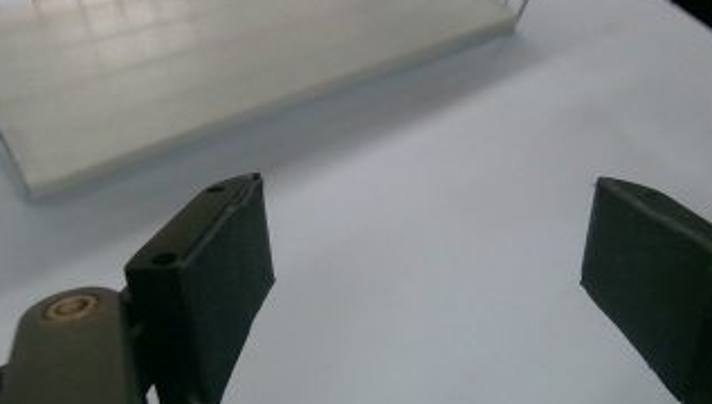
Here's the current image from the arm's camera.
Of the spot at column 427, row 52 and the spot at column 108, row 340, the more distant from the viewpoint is the spot at column 427, row 52.
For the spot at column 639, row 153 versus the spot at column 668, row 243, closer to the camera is the spot at column 668, row 243.
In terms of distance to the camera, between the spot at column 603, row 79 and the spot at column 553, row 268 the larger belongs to the spot at column 603, row 79.
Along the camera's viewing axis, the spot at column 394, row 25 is 0.395 meters out.
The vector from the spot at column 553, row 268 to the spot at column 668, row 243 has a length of 0.232 meters.
